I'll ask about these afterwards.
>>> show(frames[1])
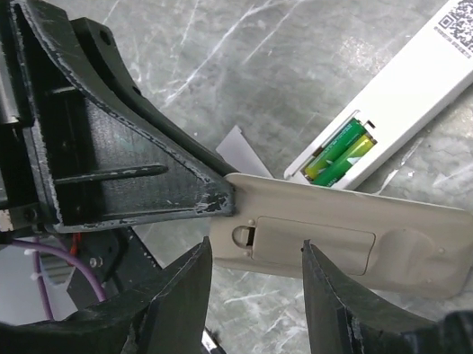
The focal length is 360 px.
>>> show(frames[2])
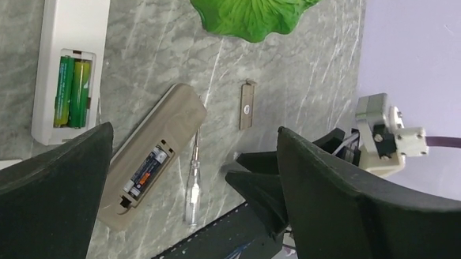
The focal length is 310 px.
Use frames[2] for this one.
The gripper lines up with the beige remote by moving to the left.
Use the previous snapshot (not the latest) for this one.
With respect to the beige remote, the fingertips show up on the left side of the frame.
